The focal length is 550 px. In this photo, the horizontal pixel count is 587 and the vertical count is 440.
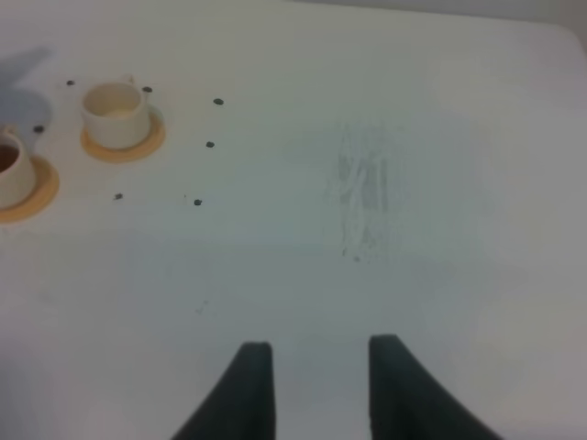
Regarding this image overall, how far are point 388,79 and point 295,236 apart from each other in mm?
220

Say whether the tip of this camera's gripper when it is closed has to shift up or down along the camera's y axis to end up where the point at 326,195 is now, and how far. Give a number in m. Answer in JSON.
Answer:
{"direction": "up", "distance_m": 0.053}

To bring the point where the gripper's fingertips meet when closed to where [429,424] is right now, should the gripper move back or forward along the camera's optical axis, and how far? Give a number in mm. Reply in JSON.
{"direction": "back", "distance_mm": 38}

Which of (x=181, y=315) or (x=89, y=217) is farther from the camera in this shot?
(x=89, y=217)

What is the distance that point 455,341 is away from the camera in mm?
367

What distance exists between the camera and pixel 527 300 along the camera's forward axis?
390mm

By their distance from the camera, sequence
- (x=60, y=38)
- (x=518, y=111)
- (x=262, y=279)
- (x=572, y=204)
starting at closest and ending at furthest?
1. (x=262, y=279)
2. (x=572, y=204)
3. (x=518, y=111)
4. (x=60, y=38)

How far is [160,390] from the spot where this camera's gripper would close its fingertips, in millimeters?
244

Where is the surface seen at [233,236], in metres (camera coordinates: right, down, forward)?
(-0.044, 0.009, 0.415)

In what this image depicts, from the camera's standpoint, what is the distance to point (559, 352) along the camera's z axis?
0.365 meters

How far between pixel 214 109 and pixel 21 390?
0.926ft

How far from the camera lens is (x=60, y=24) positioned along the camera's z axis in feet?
1.908

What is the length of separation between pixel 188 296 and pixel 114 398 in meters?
0.080

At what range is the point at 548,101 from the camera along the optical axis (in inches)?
21.06

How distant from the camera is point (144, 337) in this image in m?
0.359

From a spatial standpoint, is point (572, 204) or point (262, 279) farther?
point (572, 204)

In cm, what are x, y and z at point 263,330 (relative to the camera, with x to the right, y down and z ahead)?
(-1.8, 7.1, 36.6)

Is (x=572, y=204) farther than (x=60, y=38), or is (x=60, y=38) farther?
(x=60, y=38)

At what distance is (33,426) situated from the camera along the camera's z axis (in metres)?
0.321

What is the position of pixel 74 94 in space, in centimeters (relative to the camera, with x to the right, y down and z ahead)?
(-19.8, -11.8, 51.0)

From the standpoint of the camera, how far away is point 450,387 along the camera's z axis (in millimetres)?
347

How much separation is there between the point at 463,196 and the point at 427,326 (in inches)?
5.08

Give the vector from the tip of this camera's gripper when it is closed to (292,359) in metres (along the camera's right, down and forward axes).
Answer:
(-0.004, 0.056, 0.234)

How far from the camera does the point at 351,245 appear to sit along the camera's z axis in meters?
0.414

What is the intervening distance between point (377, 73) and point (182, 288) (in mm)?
303

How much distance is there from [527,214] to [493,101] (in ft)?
0.466

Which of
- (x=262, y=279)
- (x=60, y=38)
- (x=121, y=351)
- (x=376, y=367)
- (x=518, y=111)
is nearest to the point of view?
(x=376, y=367)
